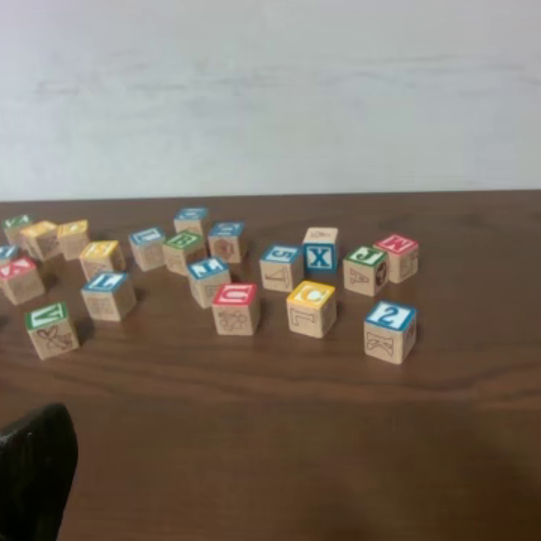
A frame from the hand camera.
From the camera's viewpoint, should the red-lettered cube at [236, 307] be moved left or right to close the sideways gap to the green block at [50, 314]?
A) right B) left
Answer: B
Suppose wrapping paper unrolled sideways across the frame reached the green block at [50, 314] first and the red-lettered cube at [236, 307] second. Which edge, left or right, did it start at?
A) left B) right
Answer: A
